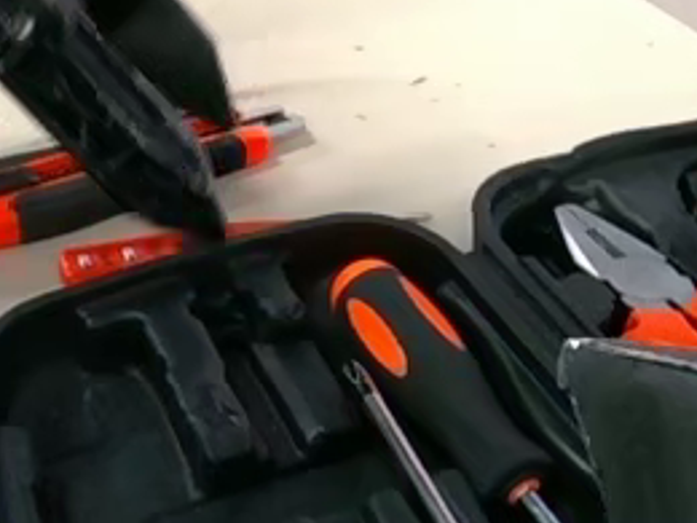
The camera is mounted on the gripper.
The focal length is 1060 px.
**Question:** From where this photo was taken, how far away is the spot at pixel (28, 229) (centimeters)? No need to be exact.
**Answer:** 34 centimeters

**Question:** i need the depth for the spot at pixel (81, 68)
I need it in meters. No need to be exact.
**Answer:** 0.27 meters

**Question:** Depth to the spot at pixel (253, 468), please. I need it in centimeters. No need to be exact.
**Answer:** 26 centimeters

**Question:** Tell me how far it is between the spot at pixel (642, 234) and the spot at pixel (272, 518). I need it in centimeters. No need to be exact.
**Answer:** 14 centimeters

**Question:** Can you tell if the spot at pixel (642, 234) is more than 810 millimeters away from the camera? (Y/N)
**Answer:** N

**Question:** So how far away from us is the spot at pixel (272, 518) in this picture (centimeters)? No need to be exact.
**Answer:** 26 centimeters

